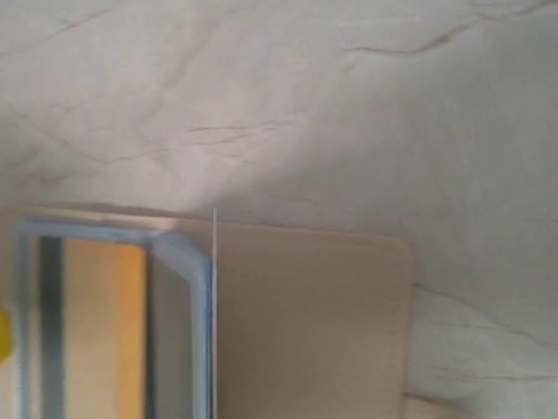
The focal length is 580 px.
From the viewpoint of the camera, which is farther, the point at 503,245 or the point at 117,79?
the point at 117,79

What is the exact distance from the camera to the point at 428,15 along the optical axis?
0.490 feet

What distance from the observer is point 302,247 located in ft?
0.544

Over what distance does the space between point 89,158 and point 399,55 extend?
11.0cm

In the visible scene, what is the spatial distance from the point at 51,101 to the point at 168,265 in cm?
8.0

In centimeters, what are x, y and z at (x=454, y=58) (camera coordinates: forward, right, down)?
(14.7, 4.1, -3.6)

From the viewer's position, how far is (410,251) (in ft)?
0.502

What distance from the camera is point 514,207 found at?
14.2 cm

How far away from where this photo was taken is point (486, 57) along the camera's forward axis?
14.4 cm

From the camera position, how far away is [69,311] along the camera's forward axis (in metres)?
0.202

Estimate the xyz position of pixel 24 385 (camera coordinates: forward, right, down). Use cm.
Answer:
(21.4, -9.9, 6.9)

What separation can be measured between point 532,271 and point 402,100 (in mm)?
51

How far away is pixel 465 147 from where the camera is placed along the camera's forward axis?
147 mm

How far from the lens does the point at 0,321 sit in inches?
6.84

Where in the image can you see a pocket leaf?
(214,329)

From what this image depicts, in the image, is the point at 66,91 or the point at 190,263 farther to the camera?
the point at 66,91

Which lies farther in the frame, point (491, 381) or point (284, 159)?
point (284, 159)

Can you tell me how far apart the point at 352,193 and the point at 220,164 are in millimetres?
42
